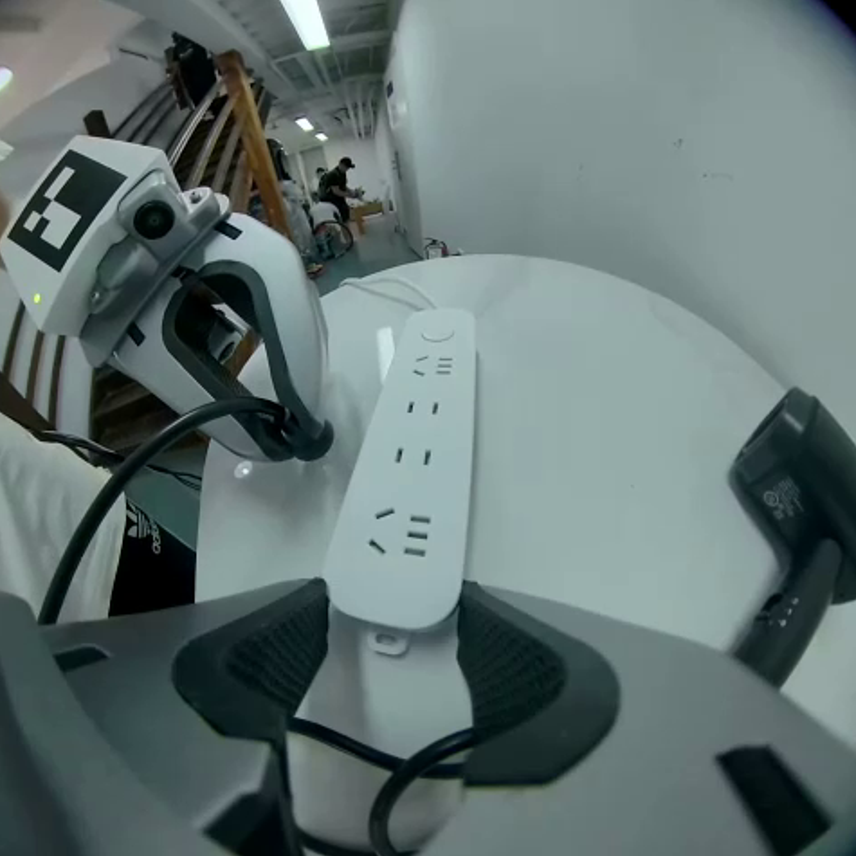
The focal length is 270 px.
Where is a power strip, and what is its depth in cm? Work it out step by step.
Location: (411, 456)
Edge pixels: (361, 450), (471, 484)
Size in pixels = sqrt((471 - 361)^2 + (484 - 450)^2) = 115 px
Real size ≈ 4.8 cm
Depth = focal length * real size / size in pixels = 270 * 4.8 / 115 = 11.3 cm
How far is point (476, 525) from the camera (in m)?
0.133
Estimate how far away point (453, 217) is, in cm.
117.2
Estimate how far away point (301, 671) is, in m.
0.072
